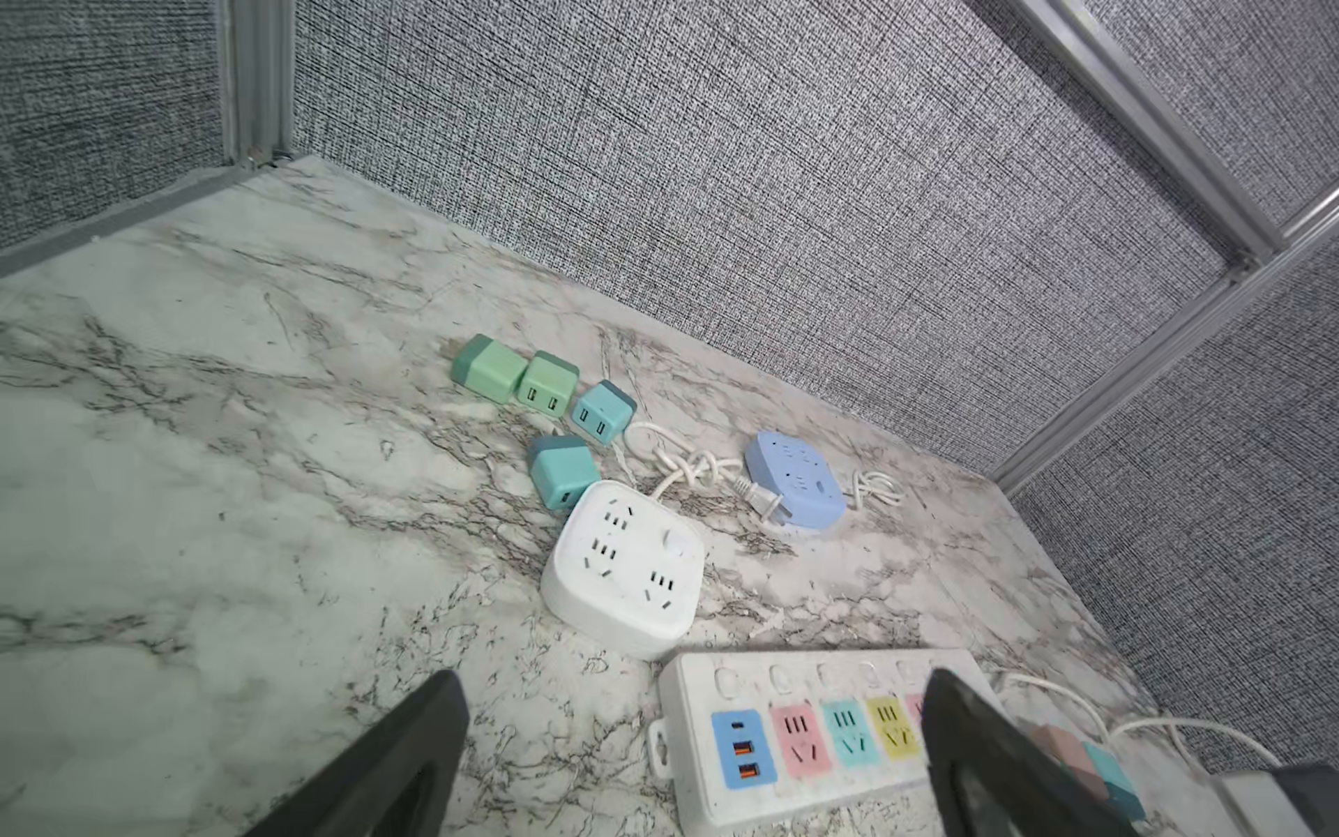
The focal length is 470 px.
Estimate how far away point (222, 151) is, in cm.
46.3
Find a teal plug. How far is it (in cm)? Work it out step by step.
Location: (602, 411)
Opposite edges: (582, 394), (625, 427)
Apparent span = sqrt((625 - 582)^2 + (427 - 394)^2) = 54 px
Actual span ≈ 4.4 cm
Depth = focal length * actual span / apparent span = 470 * 4.4 / 54 = 38.3 cm
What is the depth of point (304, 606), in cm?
22.0
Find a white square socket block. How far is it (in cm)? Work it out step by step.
Location: (621, 585)
Opposite edges: (560, 535), (695, 608)
Apparent span = sqrt((695 - 560)^2 + (608 - 535)^2) = 153 px
Actual span ≈ 9.4 cm
Depth = focal length * actual span / apparent span = 470 * 9.4 / 153 = 28.9 cm
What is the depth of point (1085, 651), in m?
0.571
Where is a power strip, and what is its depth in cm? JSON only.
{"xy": [788, 734], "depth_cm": 26.4}
